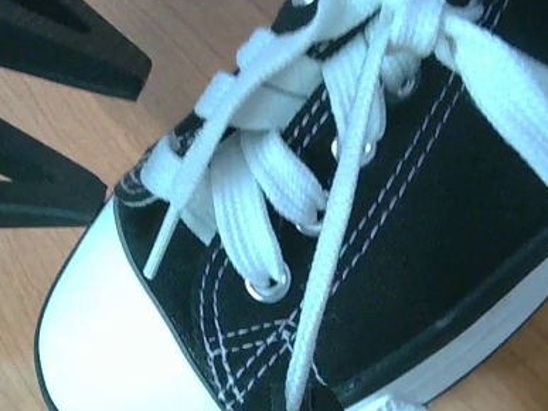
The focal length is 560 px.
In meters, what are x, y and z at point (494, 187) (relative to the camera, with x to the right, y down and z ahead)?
(0.042, -0.003, 0.104)

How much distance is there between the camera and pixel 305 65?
102mm

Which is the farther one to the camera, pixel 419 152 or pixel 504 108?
pixel 419 152

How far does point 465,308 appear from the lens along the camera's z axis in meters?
0.104

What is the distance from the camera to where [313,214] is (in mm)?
112

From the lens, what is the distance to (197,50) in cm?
19.1

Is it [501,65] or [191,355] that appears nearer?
[501,65]

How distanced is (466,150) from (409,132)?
0.012m

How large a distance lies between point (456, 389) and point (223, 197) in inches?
2.77

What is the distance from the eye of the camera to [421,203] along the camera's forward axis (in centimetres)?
10.9

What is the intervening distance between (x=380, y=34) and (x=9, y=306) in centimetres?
19.0

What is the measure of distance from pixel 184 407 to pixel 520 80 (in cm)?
9.2

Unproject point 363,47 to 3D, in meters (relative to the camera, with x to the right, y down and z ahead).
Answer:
(0.016, -0.028, 0.099)

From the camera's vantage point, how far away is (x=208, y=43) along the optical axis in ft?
0.620

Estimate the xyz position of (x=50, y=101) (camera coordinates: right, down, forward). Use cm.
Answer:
(-9.2, -4.3, 23.1)

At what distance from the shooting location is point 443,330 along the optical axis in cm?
10.6

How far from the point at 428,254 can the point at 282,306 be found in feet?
0.103

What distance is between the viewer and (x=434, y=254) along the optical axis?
4.21 inches

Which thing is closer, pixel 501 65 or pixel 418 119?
pixel 501 65

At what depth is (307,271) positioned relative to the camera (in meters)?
0.114

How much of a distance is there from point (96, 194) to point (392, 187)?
83mm
